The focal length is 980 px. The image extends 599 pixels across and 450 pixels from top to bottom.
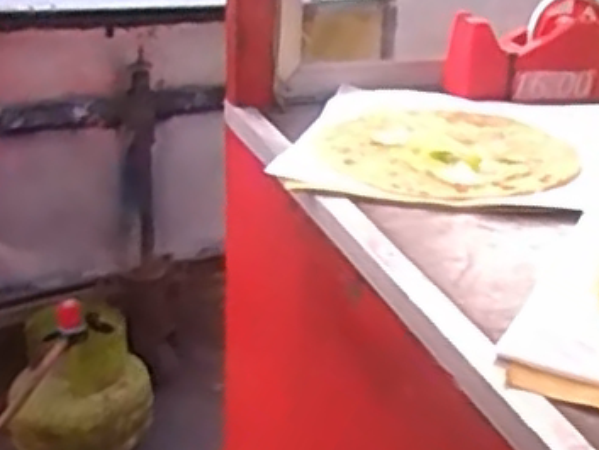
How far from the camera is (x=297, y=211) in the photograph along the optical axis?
0.714m

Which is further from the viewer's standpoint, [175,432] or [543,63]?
[175,432]

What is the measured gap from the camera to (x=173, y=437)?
2105mm

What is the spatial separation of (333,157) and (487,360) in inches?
11.81

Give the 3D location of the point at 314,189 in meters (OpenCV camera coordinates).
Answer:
(0.012, -0.025, 0.681)

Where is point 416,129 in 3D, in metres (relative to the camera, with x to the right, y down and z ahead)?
(0.095, -0.077, 0.789)

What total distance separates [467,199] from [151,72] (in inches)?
57.19

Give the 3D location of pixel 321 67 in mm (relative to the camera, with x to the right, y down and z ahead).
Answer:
(21, -145, 901)

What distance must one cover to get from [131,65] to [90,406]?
2.192 feet

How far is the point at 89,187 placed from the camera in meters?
2.145

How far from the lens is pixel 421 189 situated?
689mm

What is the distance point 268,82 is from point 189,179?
1283 mm

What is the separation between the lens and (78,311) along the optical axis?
2.025 metres

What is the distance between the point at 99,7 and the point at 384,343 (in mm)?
1444

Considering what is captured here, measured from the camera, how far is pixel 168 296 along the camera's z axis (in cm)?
224.1

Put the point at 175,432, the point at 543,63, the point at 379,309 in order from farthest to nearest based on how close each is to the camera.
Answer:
the point at 175,432 > the point at 543,63 > the point at 379,309

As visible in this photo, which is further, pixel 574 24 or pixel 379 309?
pixel 574 24

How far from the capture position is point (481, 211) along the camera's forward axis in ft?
2.178

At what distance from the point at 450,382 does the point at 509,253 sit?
14.1cm

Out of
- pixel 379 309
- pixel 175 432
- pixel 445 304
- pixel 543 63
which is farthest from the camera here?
pixel 175 432

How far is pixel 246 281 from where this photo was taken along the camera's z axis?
35.47 inches

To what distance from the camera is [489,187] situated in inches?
27.03
